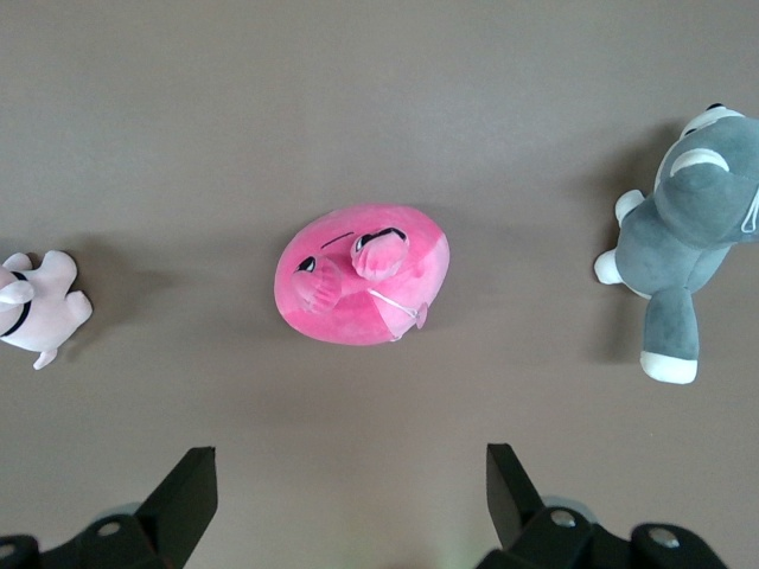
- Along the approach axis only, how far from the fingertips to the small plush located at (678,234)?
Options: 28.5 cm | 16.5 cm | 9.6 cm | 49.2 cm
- 28.5 cm
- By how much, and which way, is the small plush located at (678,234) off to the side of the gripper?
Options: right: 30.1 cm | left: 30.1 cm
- right: 30.1 cm
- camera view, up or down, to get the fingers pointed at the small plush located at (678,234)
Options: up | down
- up
